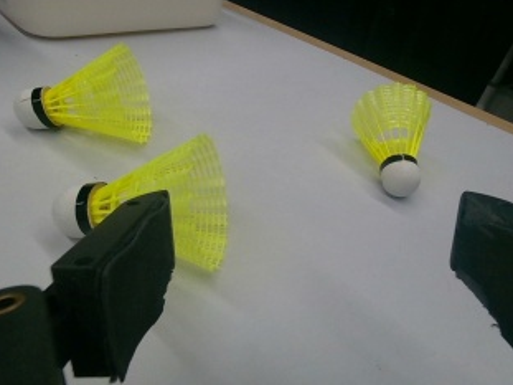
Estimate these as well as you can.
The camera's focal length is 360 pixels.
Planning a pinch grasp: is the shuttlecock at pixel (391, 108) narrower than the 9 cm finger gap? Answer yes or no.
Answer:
yes
